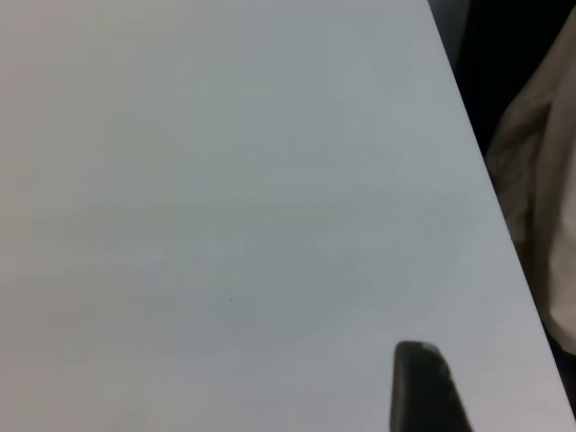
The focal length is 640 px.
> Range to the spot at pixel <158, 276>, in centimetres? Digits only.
51.6
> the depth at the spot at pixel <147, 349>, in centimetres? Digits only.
48.5
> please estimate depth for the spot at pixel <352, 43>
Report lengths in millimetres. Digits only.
666
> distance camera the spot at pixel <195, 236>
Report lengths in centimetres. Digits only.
53.7
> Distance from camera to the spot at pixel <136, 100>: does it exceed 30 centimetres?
yep
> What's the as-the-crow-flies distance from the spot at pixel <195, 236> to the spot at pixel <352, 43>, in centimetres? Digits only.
27.5
